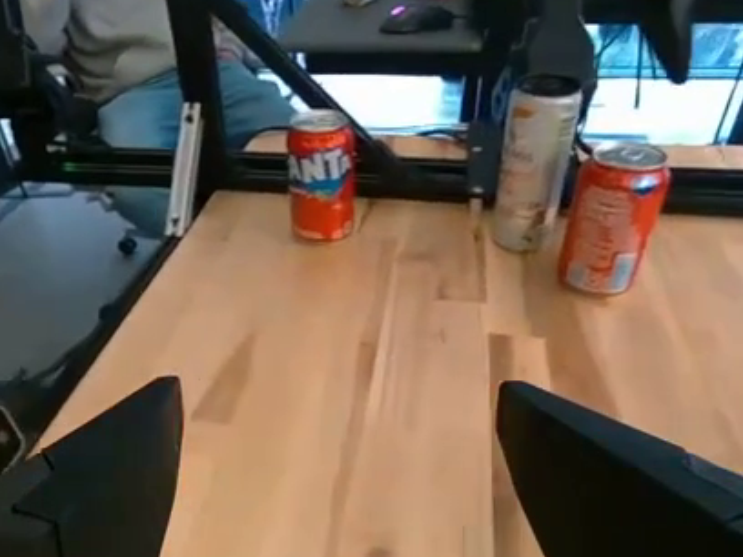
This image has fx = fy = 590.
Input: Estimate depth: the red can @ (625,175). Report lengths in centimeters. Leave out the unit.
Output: 44.7
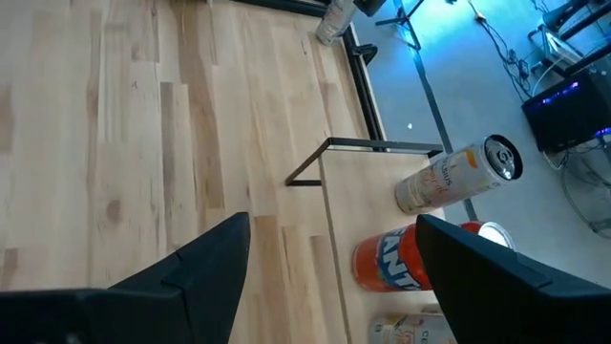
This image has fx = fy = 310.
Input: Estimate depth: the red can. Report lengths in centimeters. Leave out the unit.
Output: 31.5
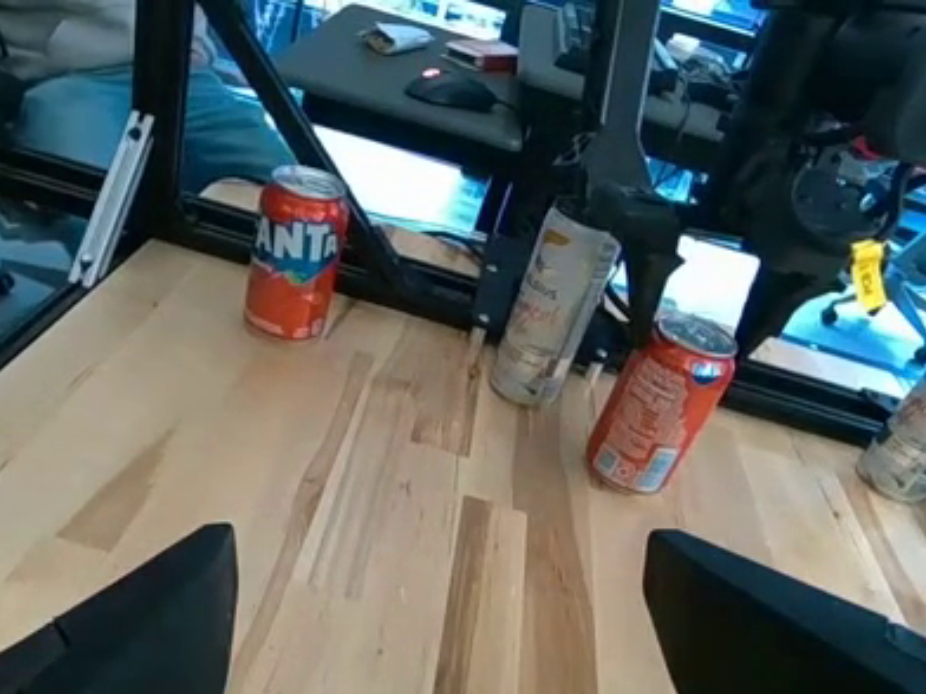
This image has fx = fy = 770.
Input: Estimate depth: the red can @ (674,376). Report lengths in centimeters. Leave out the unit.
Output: 49.1
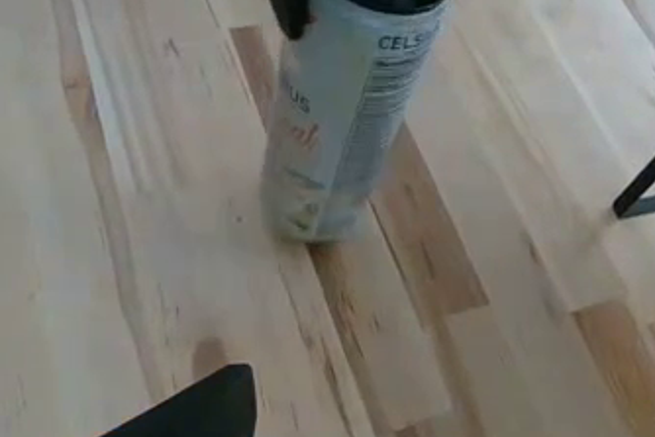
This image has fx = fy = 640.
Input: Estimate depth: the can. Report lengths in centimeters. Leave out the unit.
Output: 24.0
